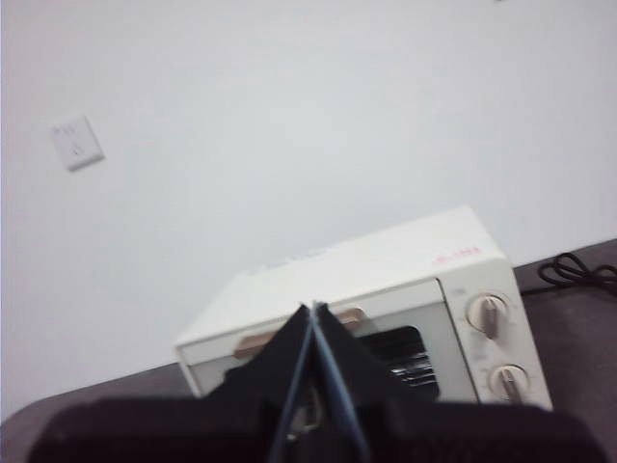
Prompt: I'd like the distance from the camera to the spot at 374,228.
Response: 845 mm

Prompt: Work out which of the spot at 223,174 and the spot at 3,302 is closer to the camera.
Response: the spot at 223,174

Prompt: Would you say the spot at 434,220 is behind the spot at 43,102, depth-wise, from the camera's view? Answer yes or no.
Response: no

